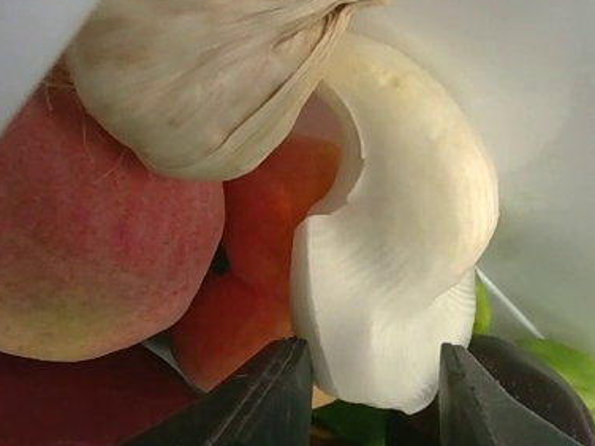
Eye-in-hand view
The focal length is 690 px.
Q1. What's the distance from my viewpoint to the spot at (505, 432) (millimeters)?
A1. Roughly 87 mm from the viewpoint.

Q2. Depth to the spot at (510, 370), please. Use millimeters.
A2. It's roughly 184 mm from the lens.

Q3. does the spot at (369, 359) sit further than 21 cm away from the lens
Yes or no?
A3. No

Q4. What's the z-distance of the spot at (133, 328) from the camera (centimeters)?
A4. 15.6 cm from the camera.

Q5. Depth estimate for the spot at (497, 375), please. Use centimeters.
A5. Somewhere near 18.2 cm.

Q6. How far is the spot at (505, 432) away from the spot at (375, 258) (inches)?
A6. I get 2.7 in.

